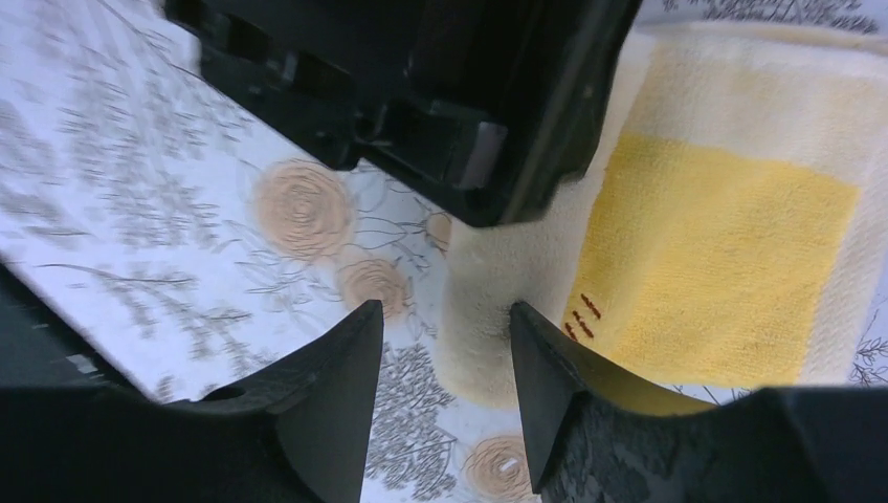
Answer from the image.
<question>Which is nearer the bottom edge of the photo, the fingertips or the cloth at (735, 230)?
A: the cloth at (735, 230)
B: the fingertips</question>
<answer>B</answer>
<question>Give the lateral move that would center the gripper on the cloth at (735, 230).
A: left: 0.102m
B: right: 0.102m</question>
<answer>B</answer>
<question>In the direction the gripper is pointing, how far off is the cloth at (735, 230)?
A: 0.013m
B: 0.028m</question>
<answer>B</answer>
